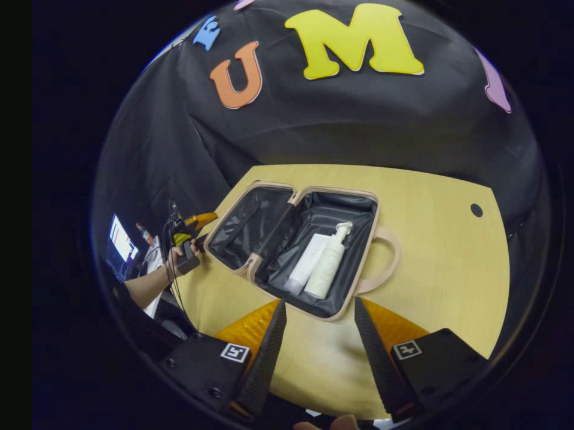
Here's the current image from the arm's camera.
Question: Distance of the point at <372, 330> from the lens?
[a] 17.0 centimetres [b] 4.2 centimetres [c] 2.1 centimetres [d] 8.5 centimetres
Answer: d

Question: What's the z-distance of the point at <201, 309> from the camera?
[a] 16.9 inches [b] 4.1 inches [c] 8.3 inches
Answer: a

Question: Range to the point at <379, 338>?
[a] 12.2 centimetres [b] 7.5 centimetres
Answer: b

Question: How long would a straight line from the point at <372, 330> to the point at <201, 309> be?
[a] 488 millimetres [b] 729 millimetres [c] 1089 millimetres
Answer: a

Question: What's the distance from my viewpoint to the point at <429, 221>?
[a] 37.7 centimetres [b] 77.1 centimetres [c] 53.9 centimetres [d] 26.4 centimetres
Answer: a

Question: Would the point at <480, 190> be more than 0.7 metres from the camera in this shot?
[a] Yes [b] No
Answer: b

